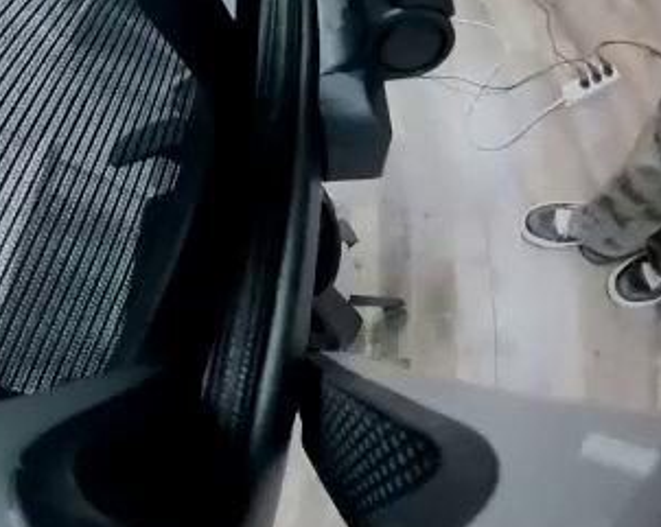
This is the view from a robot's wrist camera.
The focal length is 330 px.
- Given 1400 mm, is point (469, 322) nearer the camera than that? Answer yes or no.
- yes
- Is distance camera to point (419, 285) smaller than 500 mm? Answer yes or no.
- no
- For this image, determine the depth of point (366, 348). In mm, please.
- 973 mm
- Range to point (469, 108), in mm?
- 948 mm
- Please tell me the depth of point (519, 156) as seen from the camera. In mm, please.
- 876 mm
